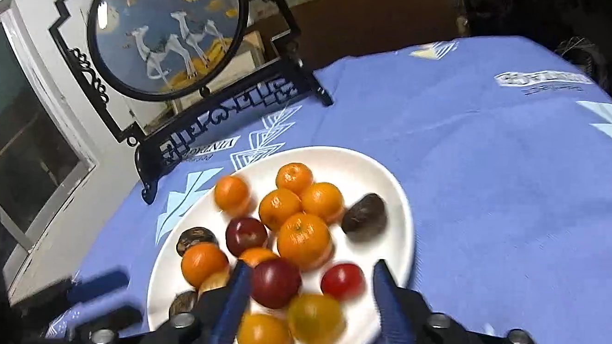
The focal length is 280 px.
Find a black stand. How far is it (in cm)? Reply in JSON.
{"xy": [283, 79], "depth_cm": 50.3}
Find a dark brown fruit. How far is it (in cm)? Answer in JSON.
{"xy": [365, 218], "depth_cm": 21.7}
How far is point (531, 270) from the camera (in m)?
0.15
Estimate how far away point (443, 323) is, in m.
0.07
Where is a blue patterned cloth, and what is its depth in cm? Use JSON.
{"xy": [545, 207], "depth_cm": 17.7}
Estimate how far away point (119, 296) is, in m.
0.31
